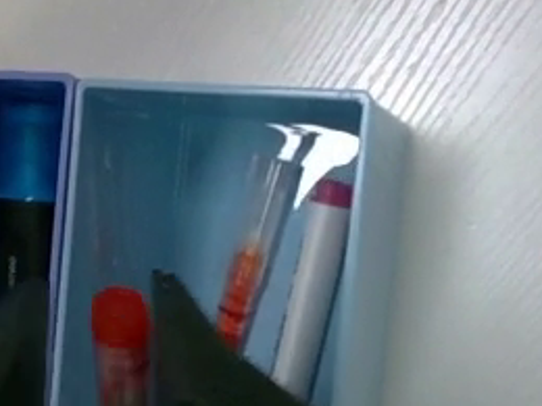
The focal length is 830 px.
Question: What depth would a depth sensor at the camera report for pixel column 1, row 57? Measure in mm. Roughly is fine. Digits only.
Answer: 294

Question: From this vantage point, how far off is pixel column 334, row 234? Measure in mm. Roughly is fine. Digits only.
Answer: 246

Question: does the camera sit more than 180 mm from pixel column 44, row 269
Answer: Yep.

